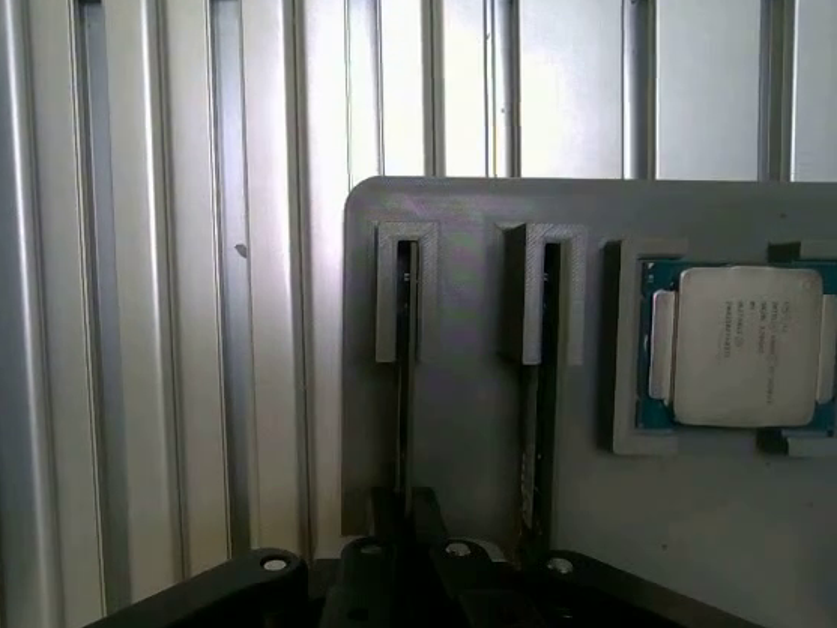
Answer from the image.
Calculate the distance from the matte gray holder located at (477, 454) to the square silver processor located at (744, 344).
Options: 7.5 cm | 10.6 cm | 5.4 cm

7.5 cm

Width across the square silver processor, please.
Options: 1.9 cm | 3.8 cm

3.8 cm

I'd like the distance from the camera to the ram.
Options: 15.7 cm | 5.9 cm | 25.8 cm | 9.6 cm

15.7 cm

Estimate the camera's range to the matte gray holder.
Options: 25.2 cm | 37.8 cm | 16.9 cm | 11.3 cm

16.9 cm

